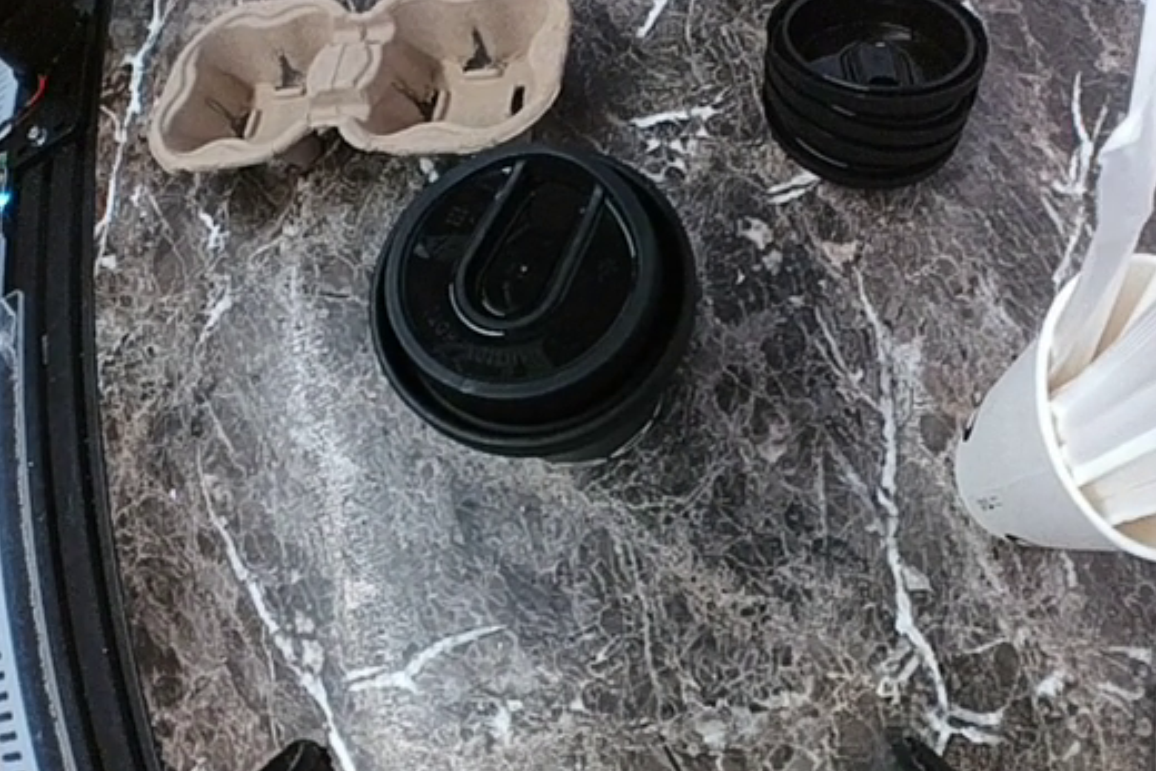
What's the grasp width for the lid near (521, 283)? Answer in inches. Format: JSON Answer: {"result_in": 2.7}
